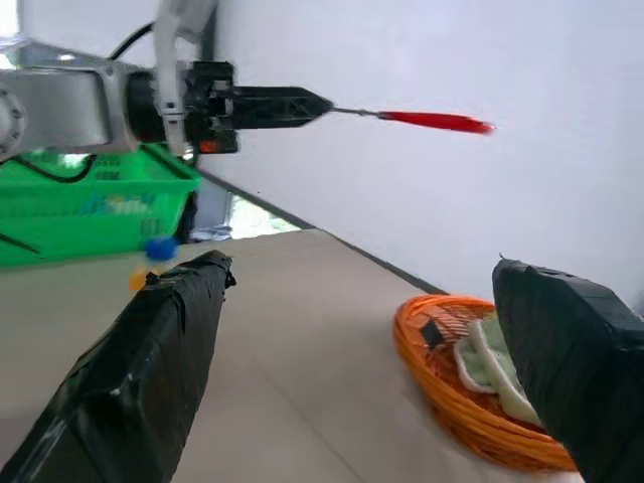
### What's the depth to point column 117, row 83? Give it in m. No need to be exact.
0.26 meters

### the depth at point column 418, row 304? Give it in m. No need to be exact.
0.48 meters

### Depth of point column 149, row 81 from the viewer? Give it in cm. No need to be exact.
27 centimeters

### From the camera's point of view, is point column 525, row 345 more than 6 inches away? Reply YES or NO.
NO

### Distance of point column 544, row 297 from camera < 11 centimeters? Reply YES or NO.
YES

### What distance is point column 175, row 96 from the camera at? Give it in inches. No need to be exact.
10 inches

